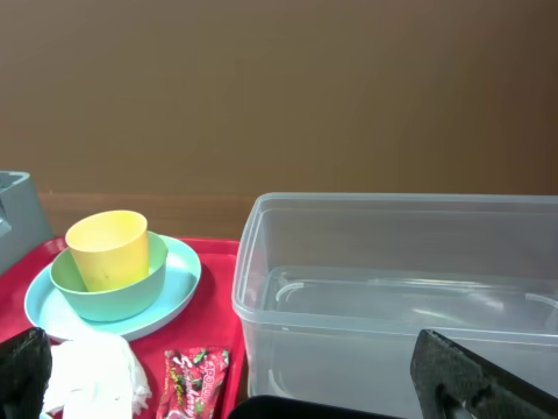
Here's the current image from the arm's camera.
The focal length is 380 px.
- Which side border of the image, right or left, has more space between it and the bowl located at column 114, row 304?
(a) right
(b) left
- a
- To put the bowl located at column 114, row 304 at the image centre by turning the camera, should the camera turn right or left?
(a) left
(b) right
- a
